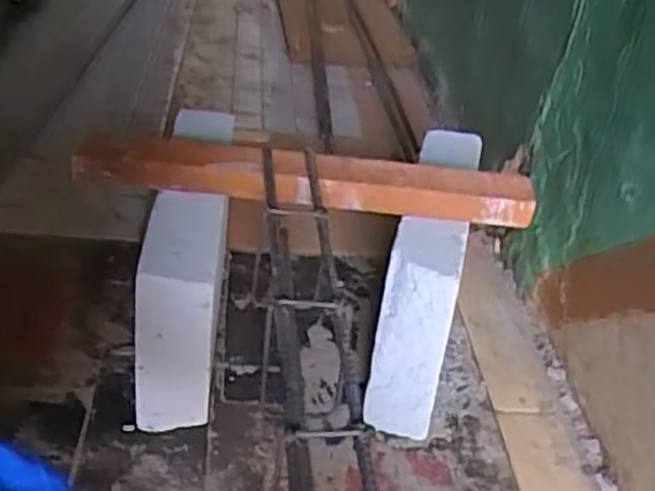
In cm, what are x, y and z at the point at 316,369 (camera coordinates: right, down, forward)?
(-1.4, 15.5, 100.2)

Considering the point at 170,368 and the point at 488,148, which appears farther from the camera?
the point at 488,148

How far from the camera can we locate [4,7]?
192.4 centimetres

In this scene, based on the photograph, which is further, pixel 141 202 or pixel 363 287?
pixel 141 202

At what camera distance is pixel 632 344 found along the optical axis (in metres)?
0.848

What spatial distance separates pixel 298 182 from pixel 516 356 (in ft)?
1.263

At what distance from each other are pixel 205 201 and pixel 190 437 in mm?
261

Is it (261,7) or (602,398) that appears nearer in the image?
(602,398)

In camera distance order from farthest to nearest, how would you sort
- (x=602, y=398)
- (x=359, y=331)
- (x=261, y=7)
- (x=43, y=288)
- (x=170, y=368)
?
(x=261, y=7) > (x=43, y=288) > (x=359, y=331) > (x=602, y=398) > (x=170, y=368)

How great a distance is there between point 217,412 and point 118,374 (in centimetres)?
13.5

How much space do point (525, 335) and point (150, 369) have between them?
0.525 metres

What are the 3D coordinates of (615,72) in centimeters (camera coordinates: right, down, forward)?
(32.7, -19.8, 92.4)

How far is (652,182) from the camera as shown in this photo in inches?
34.46

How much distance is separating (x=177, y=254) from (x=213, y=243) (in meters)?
0.039

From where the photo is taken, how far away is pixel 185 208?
2.854 ft

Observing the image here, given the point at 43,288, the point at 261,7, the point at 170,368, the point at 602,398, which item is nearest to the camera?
the point at 170,368

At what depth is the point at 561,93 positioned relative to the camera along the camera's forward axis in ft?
3.567

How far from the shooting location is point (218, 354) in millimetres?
994

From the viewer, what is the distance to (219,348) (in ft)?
3.438

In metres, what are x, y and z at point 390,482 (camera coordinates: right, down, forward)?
(0.067, 0.252, 0.854)

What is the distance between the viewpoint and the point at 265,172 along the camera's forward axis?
89.7cm

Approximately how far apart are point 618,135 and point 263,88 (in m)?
0.960

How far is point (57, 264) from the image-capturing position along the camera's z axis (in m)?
1.195
